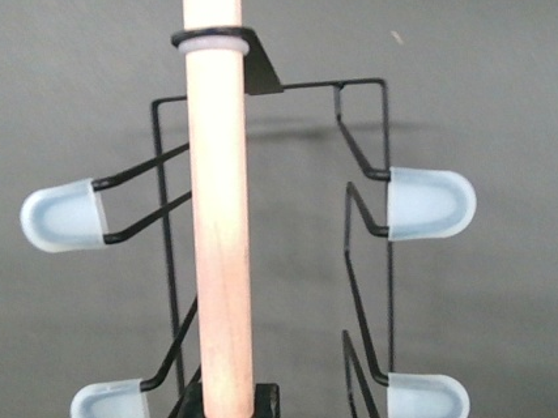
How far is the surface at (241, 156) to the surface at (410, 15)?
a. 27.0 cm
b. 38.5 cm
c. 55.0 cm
a. 27.0 cm
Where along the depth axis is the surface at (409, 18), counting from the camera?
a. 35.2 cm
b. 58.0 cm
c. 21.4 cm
a. 35.2 cm
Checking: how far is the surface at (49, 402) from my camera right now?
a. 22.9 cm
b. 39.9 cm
b. 39.9 cm
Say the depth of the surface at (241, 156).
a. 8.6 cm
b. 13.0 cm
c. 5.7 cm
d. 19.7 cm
b. 13.0 cm
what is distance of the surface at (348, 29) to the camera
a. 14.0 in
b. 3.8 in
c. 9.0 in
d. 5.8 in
a. 14.0 in
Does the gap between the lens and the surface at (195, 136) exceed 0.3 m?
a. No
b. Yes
a. No
